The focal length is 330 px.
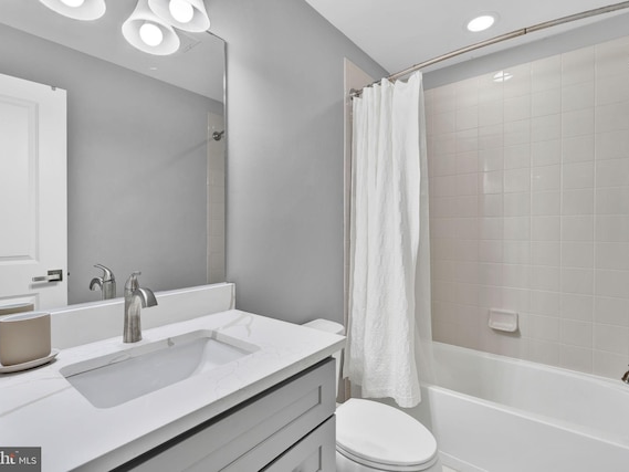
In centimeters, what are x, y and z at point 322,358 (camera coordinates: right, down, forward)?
(2, 34, 89)

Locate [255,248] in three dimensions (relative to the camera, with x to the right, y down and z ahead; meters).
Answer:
(-0.26, 0.05, 1.45)

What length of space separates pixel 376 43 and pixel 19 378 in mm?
2287

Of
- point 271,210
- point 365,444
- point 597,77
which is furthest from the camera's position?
point 597,77

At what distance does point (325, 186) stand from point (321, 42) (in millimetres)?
788

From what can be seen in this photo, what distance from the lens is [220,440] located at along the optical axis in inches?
25.2

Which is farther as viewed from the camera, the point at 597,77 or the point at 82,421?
the point at 597,77

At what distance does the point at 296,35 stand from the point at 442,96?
4.02 feet

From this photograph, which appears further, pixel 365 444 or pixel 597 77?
pixel 597 77

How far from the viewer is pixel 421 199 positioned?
1.66 metres

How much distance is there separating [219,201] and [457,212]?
1.70 m

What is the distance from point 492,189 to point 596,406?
1335 millimetres

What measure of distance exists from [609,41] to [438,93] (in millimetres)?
933

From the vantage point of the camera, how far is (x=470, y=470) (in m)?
1.55

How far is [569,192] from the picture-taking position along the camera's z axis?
74.8 inches

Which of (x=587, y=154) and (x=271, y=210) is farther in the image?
(x=587, y=154)

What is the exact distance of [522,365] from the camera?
200 centimetres

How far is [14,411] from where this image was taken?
0.57 meters

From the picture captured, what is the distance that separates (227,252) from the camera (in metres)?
1.36

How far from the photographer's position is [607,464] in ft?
4.03

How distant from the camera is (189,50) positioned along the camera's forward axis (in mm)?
1232

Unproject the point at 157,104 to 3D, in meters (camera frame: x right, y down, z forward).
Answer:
(-0.55, -0.46, 1.15)

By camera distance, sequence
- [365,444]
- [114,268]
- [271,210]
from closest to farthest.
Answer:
1. [114,268]
2. [365,444]
3. [271,210]
